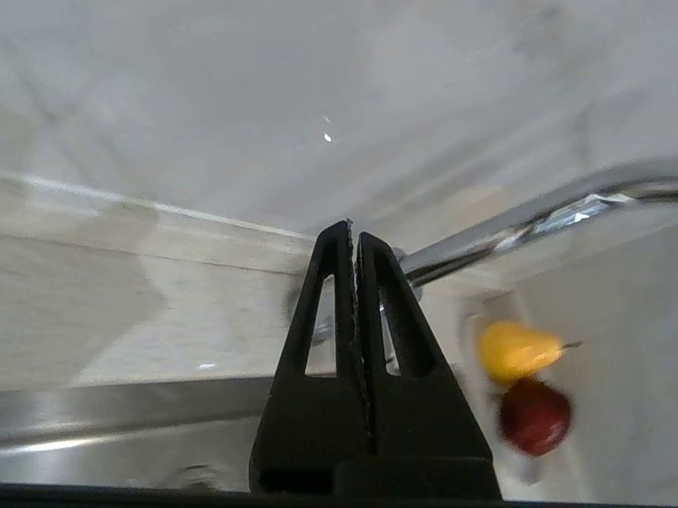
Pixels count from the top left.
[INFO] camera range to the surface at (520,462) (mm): 566
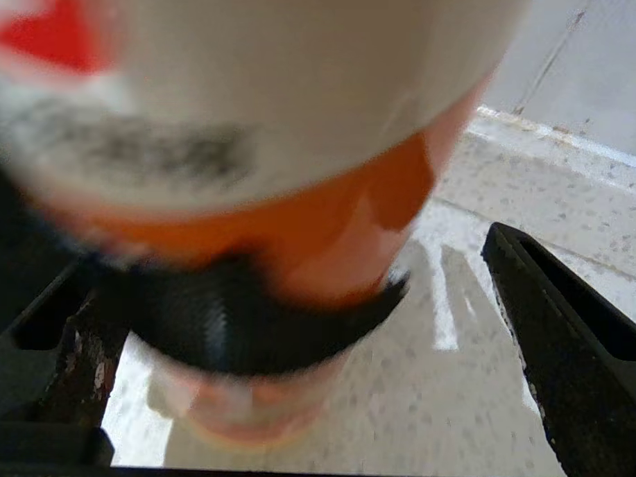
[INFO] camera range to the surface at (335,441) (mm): 134
